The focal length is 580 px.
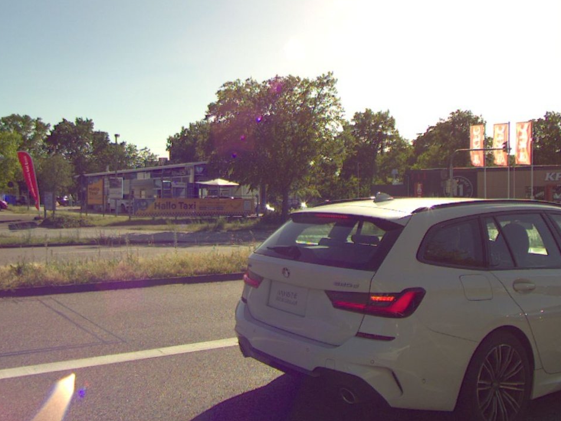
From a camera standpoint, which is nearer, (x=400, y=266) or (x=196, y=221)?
(x=400, y=266)

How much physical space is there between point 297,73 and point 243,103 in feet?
12.9

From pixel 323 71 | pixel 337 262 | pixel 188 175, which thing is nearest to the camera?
pixel 337 262

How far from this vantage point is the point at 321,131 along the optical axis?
33373 millimetres

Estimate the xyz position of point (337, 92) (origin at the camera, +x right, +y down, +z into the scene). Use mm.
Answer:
(3119, -6408, 33169)

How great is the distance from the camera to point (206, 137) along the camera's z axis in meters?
32.2

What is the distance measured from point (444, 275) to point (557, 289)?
107 centimetres

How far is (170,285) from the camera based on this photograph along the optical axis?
8.71 metres

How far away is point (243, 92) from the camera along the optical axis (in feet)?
107

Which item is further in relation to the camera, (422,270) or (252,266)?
(252,266)

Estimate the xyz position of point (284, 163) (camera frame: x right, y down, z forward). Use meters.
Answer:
(0.17, -2.44, 31.90)

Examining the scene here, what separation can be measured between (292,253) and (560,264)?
195 cm

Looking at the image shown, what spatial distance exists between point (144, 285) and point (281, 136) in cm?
2536

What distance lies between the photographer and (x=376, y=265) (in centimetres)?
350

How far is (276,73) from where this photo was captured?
108 ft

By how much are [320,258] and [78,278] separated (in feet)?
19.2

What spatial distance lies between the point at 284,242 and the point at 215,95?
98.8ft

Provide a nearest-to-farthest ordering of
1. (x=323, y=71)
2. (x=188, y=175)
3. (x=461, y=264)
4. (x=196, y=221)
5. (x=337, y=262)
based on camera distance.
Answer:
(x=337, y=262) < (x=461, y=264) < (x=196, y=221) < (x=323, y=71) < (x=188, y=175)

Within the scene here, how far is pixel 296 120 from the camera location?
35.7 m

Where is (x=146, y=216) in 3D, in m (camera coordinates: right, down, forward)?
(-7.68, 0.35, 32.57)

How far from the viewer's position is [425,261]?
3.69 m

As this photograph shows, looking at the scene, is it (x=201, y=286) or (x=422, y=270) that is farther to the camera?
(x=201, y=286)

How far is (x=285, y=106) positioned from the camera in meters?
31.3
